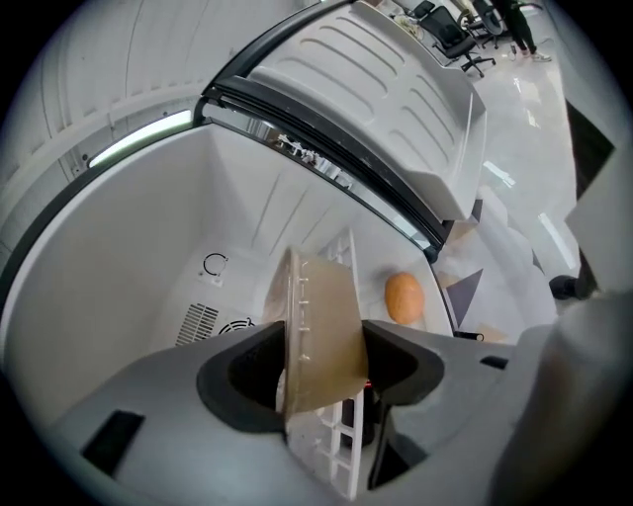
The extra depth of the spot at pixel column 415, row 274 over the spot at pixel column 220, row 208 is 0.056 m.
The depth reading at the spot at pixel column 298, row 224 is 0.237 m.
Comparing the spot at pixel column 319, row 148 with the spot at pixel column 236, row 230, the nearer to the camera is the spot at pixel column 319, row 148.
